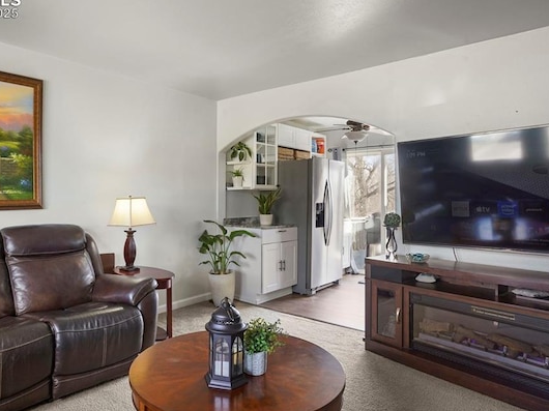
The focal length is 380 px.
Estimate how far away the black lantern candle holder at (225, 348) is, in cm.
157.8
